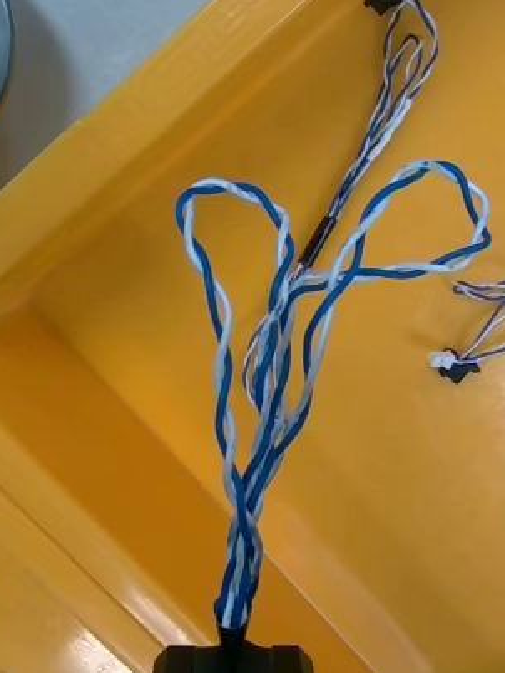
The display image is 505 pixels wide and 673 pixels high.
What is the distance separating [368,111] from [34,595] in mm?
242

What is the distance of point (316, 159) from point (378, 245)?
0.122 ft

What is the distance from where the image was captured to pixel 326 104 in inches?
8.76

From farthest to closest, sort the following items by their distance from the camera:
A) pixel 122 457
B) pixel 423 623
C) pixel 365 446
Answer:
pixel 423 623 > pixel 365 446 > pixel 122 457

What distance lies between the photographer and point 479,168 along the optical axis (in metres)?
0.227

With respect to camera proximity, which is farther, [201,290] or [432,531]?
[432,531]

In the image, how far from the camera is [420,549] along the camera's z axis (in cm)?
27.4

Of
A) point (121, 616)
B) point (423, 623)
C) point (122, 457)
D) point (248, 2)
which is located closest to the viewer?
point (248, 2)

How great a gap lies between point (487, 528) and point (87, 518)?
16.3 cm

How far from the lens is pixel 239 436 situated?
0.261 meters

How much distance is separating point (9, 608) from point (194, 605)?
11.8 centimetres

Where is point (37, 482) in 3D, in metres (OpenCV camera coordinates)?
(-0.065, 0.045, 0.199)

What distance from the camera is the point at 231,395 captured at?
257mm

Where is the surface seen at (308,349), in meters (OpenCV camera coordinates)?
(0.020, 0.005, 0.243)

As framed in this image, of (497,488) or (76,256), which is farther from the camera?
(497,488)

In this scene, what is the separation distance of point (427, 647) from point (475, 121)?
0.219m

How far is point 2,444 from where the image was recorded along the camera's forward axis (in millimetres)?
195

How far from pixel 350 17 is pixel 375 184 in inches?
2.13

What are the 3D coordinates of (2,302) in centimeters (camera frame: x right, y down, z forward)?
(-8.3, -1.1, 21.6)

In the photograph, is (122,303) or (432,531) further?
(432,531)

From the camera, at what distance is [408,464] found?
262 mm

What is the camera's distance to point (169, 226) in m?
0.238

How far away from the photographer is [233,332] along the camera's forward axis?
0.248m
